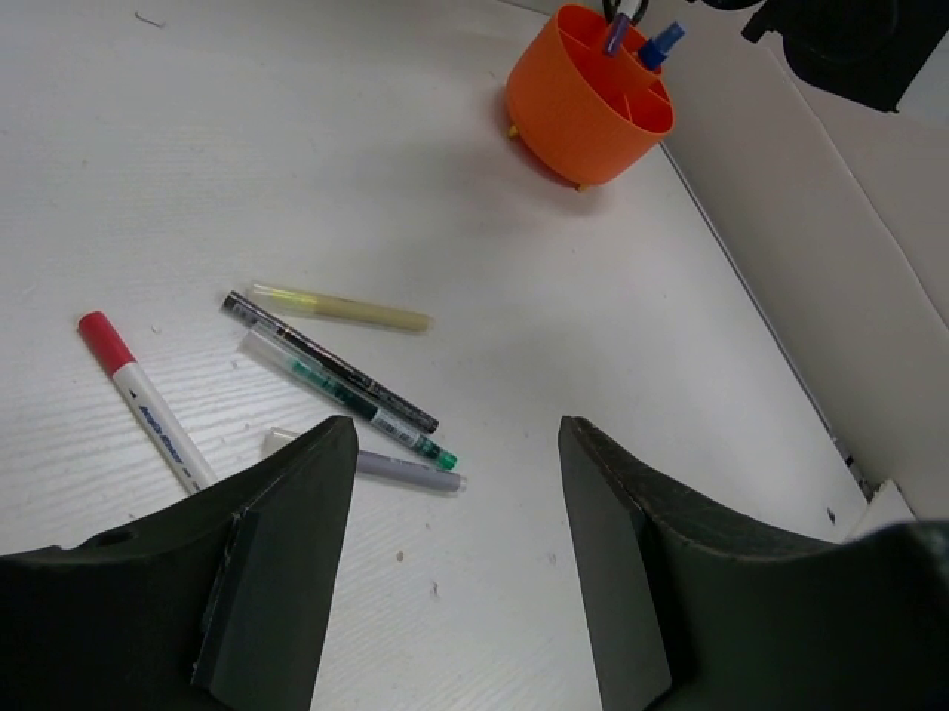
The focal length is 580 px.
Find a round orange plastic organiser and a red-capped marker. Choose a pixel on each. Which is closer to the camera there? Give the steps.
Round orange plastic organiser: at (587, 110), depth ≈ 48.4 cm
Red-capped marker: at (153, 414), depth ≈ 26.8 cm
Compare the depths: 26.8 < 48.4
Answer: red-capped marker
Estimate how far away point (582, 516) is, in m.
0.120
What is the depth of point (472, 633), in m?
0.318
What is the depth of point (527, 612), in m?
0.343
